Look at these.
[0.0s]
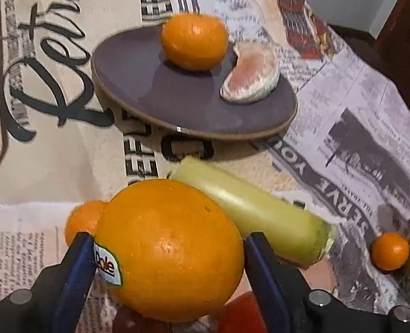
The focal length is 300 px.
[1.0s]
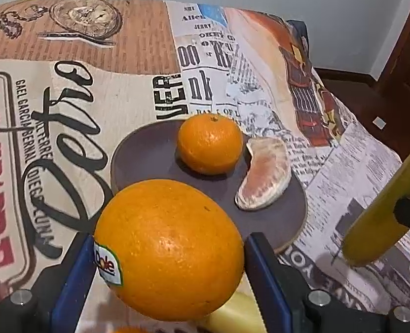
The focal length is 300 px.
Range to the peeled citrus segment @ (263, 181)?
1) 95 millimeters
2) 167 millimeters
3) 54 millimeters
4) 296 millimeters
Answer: 4
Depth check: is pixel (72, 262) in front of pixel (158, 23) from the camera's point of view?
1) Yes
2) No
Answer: 1
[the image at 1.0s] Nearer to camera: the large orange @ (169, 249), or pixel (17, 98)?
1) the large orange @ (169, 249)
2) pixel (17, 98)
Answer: 1
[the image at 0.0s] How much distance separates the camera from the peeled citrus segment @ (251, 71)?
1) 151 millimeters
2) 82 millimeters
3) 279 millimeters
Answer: 3
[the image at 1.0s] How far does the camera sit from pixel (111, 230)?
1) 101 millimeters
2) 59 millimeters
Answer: 1
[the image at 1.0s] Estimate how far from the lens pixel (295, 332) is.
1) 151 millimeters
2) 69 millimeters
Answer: 2
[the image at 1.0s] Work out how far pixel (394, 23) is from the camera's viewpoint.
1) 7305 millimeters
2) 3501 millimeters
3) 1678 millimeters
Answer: 3
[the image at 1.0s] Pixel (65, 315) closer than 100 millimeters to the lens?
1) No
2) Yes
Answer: 2
